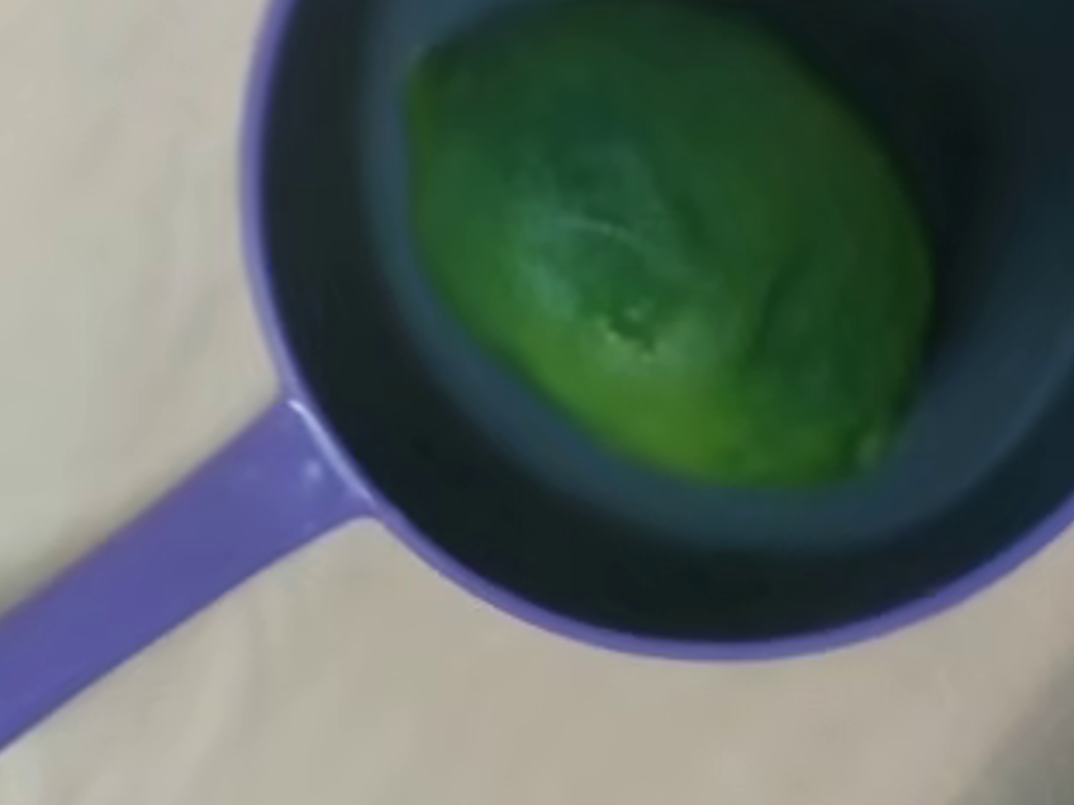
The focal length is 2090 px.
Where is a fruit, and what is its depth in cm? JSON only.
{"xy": [661, 215], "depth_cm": 27.6}
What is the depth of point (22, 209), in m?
0.346
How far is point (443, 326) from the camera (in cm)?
33.4
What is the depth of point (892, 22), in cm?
32.8
